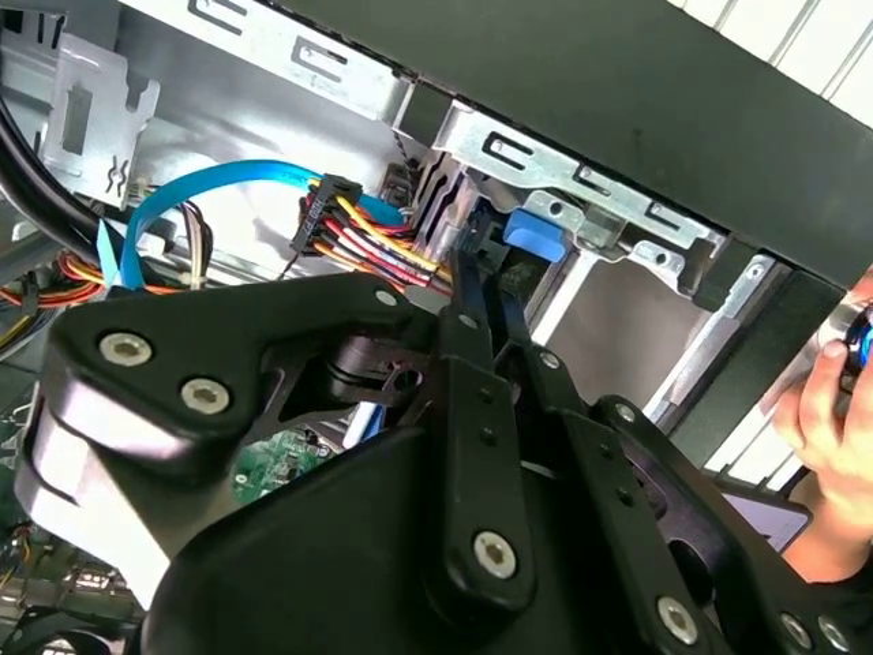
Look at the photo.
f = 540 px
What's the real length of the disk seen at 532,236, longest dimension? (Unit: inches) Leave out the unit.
0.7

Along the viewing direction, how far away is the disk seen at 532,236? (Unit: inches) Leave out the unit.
5.7

